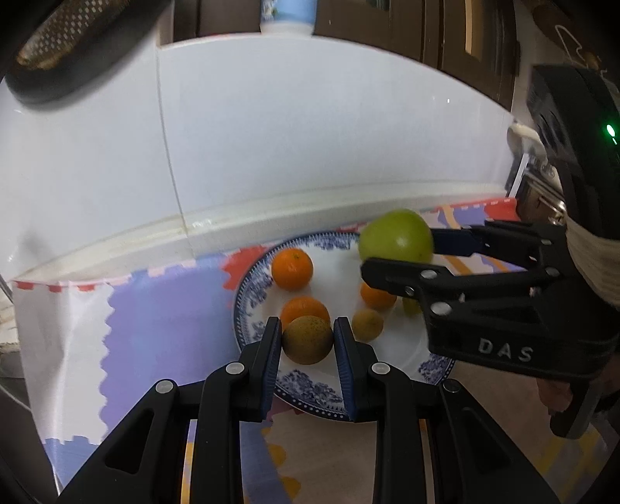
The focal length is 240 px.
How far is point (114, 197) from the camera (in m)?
0.183
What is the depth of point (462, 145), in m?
0.315
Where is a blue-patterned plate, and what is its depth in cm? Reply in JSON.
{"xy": [309, 387], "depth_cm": 15.6}
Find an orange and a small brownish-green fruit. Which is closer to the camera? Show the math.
Orange: at (291, 264), depth ≈ 21.9 cm
Small brownish-green fruit: at (306, 338), depth ≈ 10.9 cm
Comparison: 10.9 < 21.9
Closer: small brownish-green fruit
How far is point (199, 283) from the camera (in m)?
0.235
